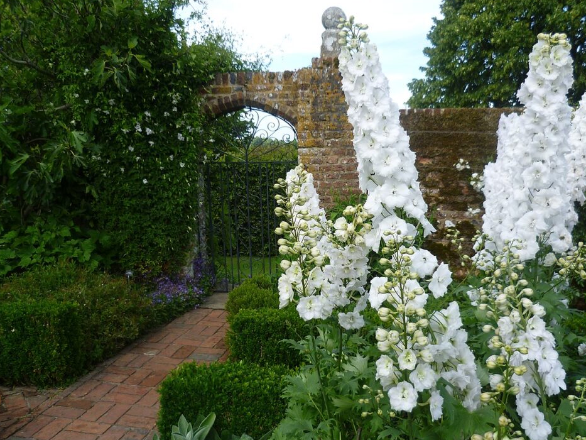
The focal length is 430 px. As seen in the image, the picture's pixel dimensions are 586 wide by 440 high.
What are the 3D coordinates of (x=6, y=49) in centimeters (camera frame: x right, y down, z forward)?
(-344, -204, 528)

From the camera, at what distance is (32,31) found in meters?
5.30

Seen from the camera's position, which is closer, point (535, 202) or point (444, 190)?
point (535, 202)

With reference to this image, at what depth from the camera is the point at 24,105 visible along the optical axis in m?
5.40

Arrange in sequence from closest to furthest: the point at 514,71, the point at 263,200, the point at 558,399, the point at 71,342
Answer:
the point at 558,399, the point at 71,342, the point at 263,200, the point at 514,71

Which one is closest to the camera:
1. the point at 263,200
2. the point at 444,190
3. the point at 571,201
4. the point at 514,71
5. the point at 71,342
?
the point at 571,201

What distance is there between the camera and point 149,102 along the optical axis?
556 cm

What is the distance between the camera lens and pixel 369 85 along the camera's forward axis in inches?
67.2

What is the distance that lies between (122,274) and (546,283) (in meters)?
5.04

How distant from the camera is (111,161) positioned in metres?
5.52

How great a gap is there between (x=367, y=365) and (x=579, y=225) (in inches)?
150

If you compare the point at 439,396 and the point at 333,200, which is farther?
the point at 333,200

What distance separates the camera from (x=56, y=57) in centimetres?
544

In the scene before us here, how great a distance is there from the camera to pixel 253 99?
6028 millimetres

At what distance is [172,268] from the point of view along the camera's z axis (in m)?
5.91

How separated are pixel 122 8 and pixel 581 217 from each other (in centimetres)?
552

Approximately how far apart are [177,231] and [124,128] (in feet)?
4.73

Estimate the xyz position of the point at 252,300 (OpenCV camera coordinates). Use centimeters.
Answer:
(-40, 80, 428)

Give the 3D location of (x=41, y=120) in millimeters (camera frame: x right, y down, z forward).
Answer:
(-3080, -1221, 5382)

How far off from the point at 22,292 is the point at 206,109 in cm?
327

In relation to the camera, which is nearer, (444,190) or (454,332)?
(454,332)

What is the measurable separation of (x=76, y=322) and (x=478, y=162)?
4474mm

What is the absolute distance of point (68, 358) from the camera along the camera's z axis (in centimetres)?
375
